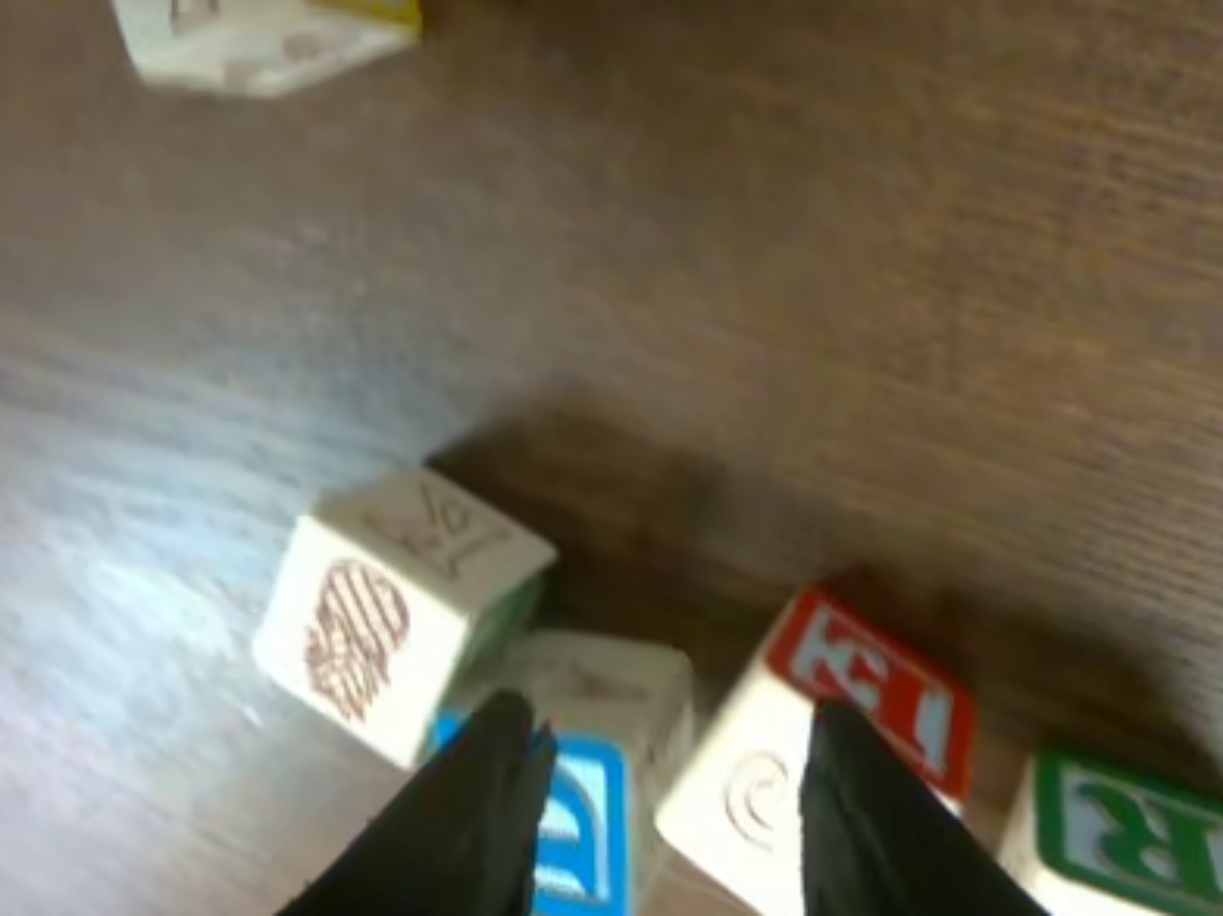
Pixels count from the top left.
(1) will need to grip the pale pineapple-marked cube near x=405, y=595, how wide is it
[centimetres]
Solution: roughly 3.3 centimetres
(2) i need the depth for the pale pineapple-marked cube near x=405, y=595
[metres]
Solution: roughly 0.144 metres
